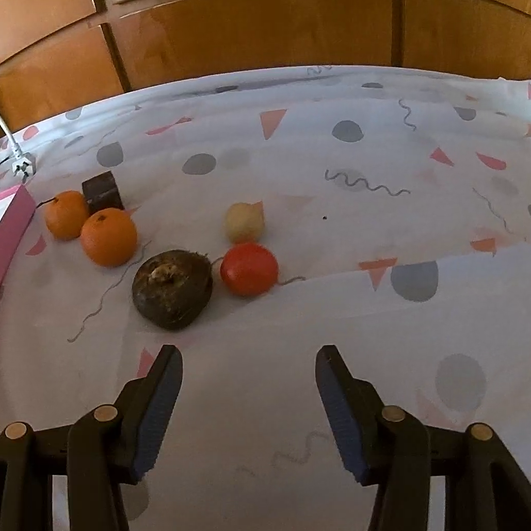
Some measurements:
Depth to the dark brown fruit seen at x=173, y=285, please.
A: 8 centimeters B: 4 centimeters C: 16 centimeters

C

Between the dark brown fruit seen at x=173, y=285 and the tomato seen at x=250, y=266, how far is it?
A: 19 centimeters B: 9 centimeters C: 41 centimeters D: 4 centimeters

D

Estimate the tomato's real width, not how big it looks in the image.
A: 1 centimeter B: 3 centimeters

B

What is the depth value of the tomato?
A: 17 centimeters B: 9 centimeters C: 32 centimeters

A

